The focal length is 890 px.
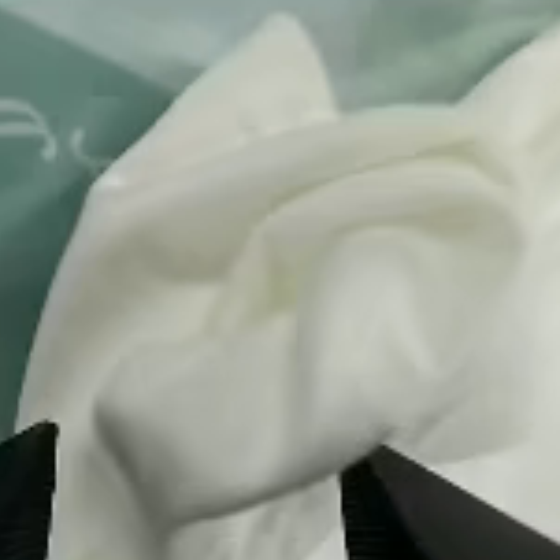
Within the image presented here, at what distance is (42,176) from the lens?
0.594 feet

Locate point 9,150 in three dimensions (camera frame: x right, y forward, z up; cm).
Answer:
(-5.4, 17.6, 2.6)

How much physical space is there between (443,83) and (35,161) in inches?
4.97

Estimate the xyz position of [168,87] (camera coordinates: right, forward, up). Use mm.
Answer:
(-25, 198, 43)

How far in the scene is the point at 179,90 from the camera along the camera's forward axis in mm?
201

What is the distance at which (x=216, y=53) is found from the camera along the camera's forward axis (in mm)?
205

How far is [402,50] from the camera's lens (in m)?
0.24

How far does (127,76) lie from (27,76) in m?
0.02

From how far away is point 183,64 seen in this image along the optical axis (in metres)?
0.20

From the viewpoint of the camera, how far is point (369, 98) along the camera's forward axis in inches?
9.39

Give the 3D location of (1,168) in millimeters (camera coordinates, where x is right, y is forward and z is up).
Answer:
(-55, 175, 22)

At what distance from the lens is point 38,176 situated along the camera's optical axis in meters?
0.18

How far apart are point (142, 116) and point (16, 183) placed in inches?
1.31

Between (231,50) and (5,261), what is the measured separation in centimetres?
7.3

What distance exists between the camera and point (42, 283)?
18.5 cm

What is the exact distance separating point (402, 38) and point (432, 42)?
0.48 inches

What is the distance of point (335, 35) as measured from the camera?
22.7 centimetres
